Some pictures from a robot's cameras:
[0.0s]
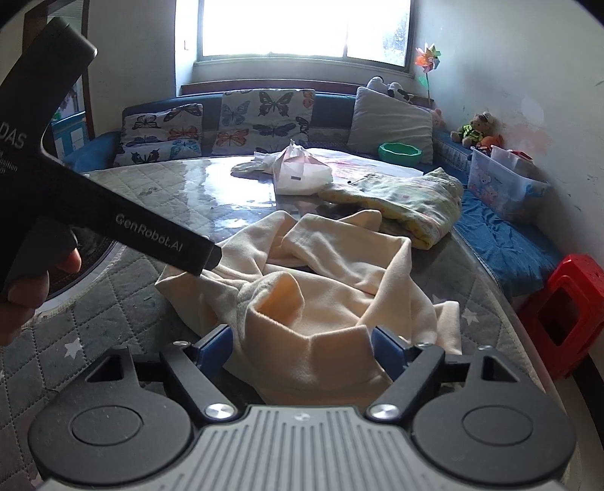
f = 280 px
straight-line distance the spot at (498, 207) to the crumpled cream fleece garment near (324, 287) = 1.328m
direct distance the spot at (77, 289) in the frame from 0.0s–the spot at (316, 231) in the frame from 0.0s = 0.291m
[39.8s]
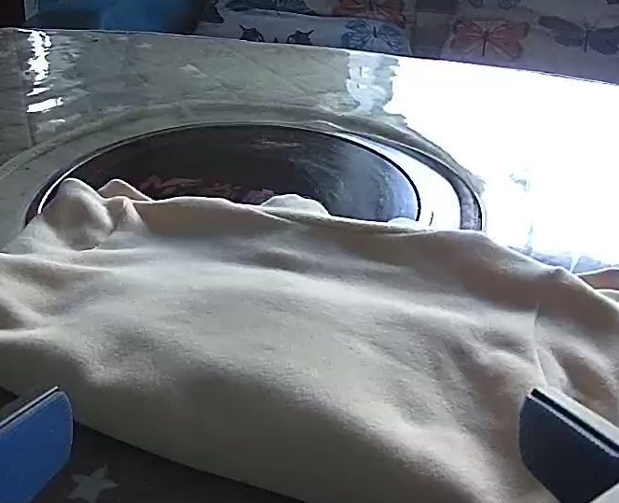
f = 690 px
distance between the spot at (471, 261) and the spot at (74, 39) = 0.619m
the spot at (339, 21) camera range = 1.835m
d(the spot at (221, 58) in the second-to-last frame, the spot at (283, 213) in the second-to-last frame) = 2.644m
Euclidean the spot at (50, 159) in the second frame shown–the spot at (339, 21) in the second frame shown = 1.513m
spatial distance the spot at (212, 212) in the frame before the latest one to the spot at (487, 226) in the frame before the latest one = 1.140m
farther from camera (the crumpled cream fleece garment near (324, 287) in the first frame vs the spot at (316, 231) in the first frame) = the spot at (316, 231) in the first frame
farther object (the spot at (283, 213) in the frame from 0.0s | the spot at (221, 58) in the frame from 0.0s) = the spot at (221, 58) in the frame from 0.0s
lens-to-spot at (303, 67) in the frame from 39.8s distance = 0.643m
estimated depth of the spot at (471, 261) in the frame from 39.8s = 0.300m
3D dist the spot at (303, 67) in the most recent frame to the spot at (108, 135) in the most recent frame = 0.225m
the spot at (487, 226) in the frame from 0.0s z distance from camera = 1.028m
